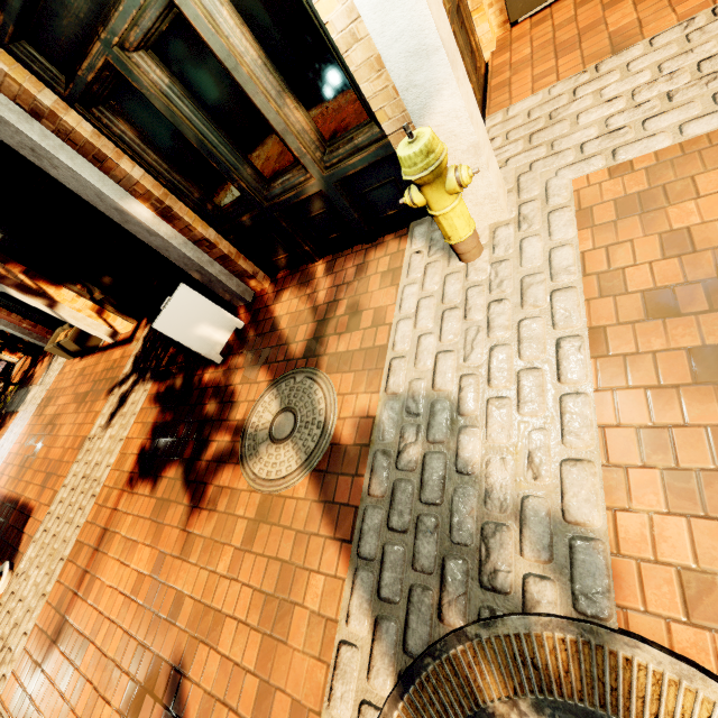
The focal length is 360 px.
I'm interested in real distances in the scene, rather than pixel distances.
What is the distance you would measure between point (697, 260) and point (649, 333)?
18.4 inches

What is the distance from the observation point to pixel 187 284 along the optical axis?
5164 millimetres

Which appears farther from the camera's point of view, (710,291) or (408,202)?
(408,202)

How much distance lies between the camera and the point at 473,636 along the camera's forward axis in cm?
159

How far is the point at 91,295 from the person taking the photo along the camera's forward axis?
6020 millimetres

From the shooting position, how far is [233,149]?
3045mm

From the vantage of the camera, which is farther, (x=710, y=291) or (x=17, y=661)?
(x=17, y=661)

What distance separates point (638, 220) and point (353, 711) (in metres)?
3.03

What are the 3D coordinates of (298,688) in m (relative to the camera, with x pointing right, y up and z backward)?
(-0.32, -1.78, -1.94)

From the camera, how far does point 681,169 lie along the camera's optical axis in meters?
2.11

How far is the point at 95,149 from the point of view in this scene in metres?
3.02

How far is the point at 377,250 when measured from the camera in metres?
3.42

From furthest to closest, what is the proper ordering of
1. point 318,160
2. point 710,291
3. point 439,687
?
point 318,160, point 710,291, point 439,687

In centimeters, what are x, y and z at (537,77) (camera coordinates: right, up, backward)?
(165, 259, -330)

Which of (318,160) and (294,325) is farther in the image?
(294,325)

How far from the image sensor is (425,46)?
72.8 inches

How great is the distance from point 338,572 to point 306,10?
3.37 meters

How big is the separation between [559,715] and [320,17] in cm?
353

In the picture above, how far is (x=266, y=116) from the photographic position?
2.62 meters

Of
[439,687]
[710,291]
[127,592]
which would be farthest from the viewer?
[127,592]

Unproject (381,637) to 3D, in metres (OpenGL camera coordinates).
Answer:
(0.12, -1.40, -1.80)

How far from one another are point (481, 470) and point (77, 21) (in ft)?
12.5

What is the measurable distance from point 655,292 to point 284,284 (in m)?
3.34
